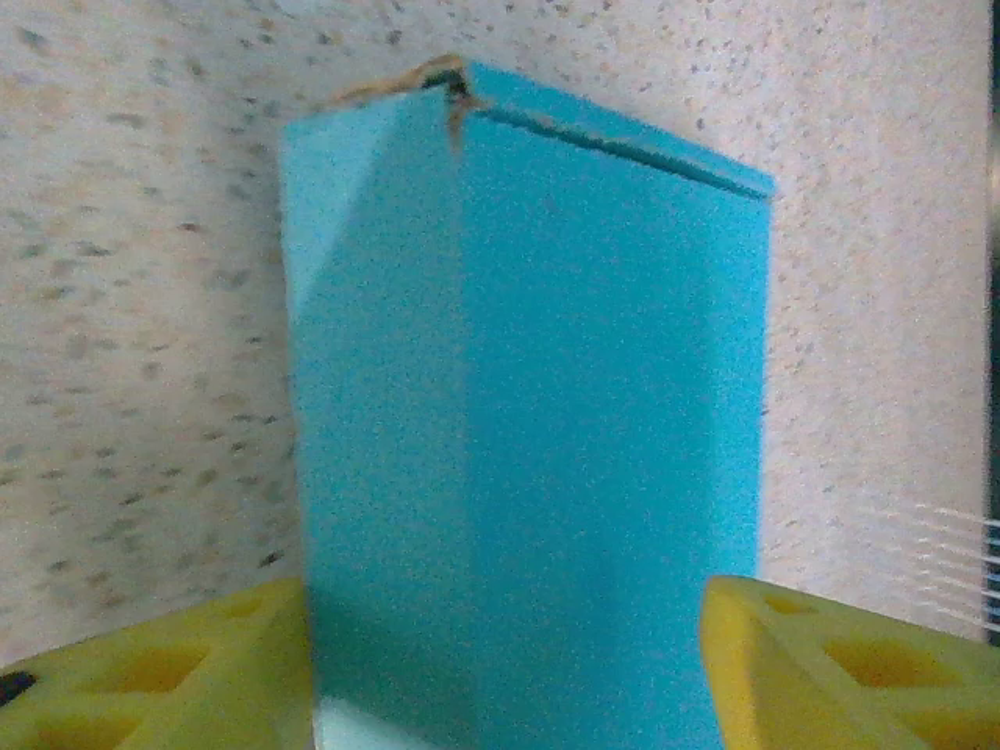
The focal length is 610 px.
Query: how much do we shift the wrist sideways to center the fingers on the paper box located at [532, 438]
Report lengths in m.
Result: Right 0.003 m.
